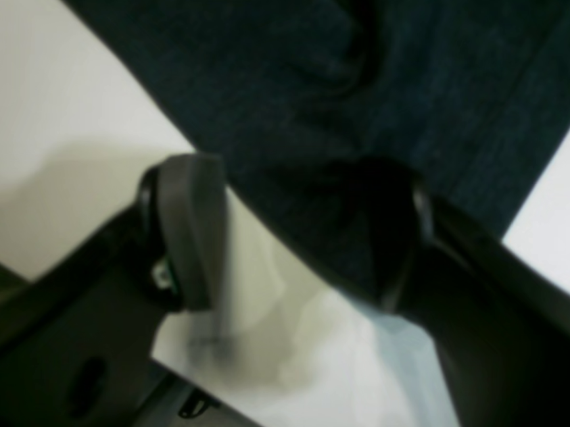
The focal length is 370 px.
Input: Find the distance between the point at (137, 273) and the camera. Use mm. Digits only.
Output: 81
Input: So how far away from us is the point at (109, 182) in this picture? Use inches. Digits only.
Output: 4.9
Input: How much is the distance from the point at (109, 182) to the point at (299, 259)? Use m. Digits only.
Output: 0.067
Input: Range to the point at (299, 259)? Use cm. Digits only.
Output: 11.7
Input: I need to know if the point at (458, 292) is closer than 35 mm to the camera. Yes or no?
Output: No.
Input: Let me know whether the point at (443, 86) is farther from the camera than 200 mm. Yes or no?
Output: No.
